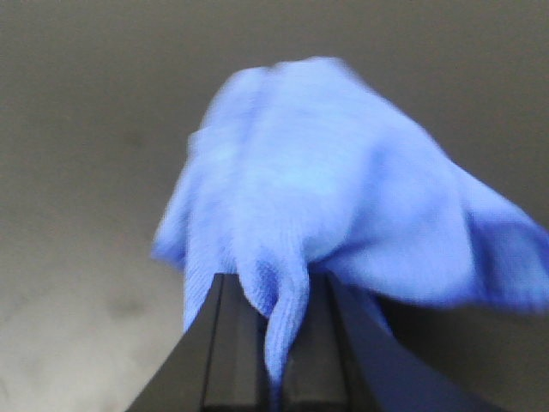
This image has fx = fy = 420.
measured depth of point x=455, y=165:
18 cm
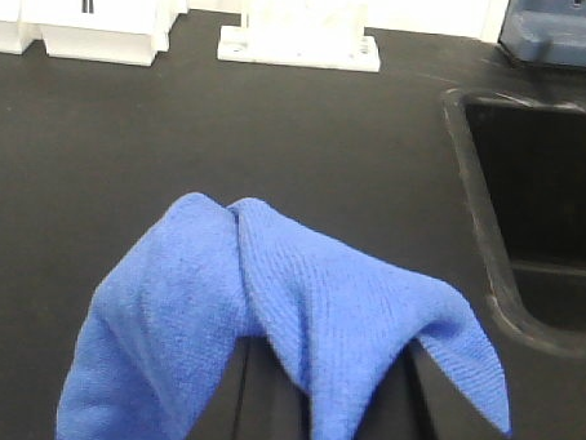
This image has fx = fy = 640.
measured depth of point x=151, y=71:
81 cm
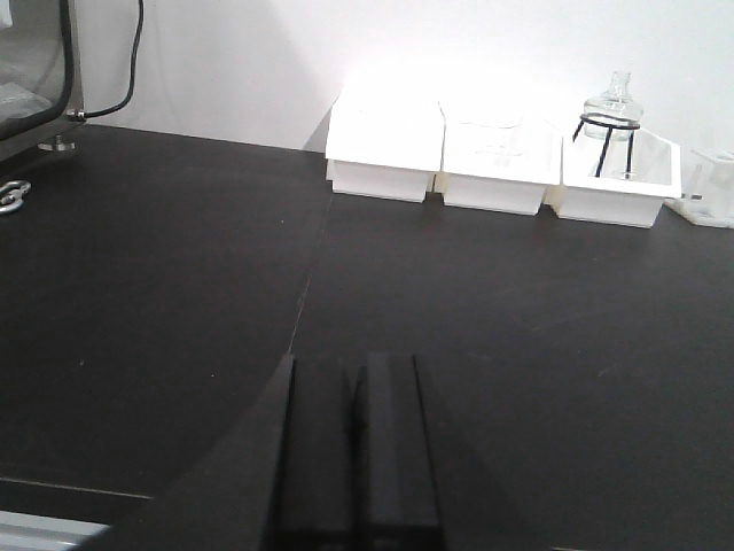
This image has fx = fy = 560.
measured depth of point x=606, y=265:
65 cm
